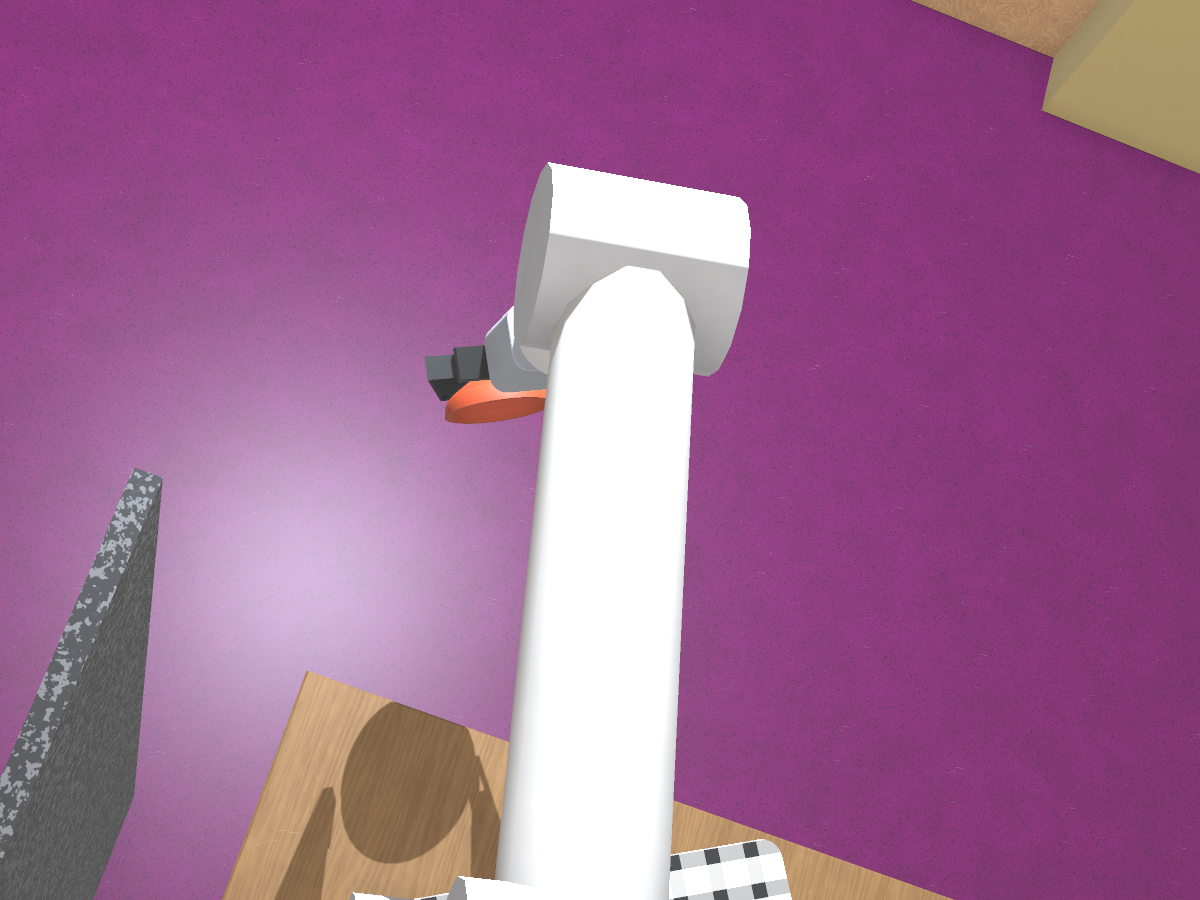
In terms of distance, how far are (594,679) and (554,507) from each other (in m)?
0.114

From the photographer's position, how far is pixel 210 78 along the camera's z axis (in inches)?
104.44

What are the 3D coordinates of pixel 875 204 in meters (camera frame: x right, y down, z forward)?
(0.394, -0.351, 2.829)

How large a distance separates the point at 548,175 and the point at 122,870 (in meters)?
1.384

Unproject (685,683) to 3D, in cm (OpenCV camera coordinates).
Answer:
(10.8, 29.6, 250.5)

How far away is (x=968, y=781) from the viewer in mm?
2547

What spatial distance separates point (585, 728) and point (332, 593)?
1534 mm

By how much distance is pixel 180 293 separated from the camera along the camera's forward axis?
8.311 feet

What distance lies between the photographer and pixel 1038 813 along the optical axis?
255.4 centimetres

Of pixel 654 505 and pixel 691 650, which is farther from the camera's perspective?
pixel 691 650

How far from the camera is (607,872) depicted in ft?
2.942

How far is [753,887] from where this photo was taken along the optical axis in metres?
1.601

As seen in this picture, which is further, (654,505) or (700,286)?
(700,286)

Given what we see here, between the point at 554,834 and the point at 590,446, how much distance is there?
226 mm

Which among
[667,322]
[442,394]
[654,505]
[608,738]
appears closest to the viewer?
[608,738]

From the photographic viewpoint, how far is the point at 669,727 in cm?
96.9

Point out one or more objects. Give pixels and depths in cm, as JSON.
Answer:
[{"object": "bowl", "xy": [479, 411], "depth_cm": 149.1}]

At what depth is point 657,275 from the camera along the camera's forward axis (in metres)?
1.125
